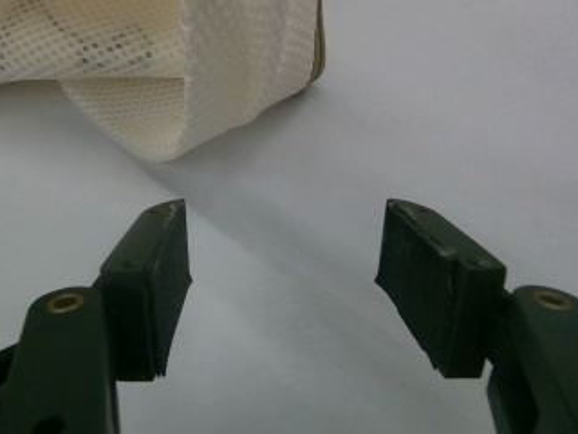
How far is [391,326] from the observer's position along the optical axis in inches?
5.64

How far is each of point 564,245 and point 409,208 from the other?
0.10 m

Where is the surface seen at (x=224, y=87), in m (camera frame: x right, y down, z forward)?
(-0.021, -0.042, 0.128)

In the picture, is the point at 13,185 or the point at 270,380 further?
the point at 13,185

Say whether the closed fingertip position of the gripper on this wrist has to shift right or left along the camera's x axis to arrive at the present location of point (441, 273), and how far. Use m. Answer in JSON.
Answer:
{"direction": "right", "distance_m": 0.028}

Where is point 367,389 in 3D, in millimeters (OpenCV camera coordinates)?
(26, 58, 134)

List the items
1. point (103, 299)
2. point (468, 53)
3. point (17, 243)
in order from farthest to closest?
1. point (468, 53)
2. point (17, 243)
3. point (103, 299)

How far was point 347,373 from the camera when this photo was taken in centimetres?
13.6

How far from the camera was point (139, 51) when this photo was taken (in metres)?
0.17

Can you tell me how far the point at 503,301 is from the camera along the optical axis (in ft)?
0.24

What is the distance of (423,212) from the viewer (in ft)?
0.31

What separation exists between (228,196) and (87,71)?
86 mm

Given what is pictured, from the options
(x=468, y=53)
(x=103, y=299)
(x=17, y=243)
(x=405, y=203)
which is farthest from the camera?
(x=468, y=53)

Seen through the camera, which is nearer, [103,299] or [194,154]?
[103,299]

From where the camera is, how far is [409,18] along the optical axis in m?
0.22

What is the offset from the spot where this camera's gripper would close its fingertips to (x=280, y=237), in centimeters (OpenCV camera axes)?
(-0.5, 0.2, 4.9)

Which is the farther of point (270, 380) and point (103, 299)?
point (270, 380)

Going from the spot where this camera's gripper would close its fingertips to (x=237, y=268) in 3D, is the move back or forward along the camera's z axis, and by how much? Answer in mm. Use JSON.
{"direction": "forward", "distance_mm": 43}

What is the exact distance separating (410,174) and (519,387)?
11.8 cm

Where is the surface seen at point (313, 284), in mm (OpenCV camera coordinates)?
(9, 26, 152)

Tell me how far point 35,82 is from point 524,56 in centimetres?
26.1

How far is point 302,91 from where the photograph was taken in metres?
0.20

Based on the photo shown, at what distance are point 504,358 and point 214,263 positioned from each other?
0.361ft

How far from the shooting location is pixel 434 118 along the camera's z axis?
0.19 metres

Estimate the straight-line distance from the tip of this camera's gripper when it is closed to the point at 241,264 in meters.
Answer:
0.05

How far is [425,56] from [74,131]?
18.3 cm

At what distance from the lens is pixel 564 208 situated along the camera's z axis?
0.533 feet
